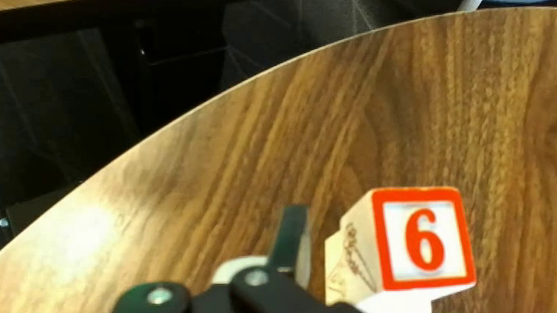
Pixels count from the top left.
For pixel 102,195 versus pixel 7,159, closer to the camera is pixel 102,195.
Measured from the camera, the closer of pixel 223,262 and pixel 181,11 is pixel 223,262.
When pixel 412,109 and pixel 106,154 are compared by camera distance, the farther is pixel 106,154.
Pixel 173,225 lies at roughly 7.9 in from the camera.
